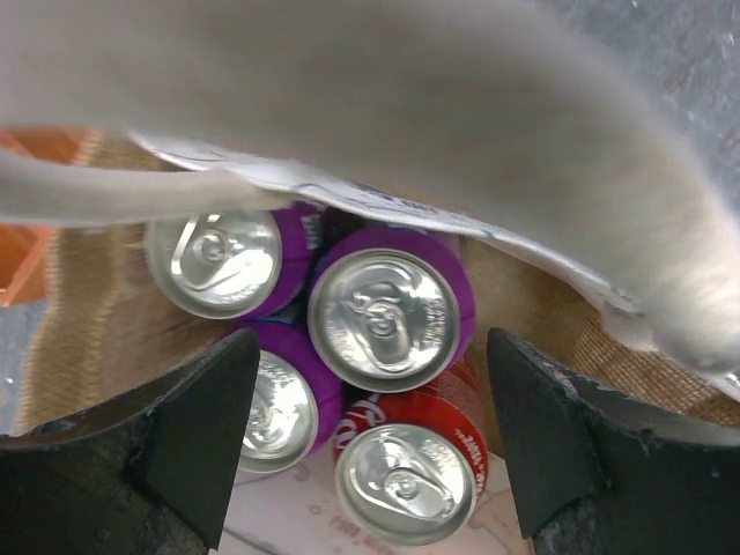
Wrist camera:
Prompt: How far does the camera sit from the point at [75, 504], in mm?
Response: 58mm

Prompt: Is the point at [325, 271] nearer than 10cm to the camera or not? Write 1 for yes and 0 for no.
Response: 0

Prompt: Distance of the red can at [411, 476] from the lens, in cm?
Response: 16.8cm

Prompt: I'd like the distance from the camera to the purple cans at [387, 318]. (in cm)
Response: 16.2cm

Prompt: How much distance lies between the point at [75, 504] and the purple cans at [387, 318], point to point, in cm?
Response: 11.3cm

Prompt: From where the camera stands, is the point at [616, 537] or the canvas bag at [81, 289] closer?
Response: The point at [616, 537]

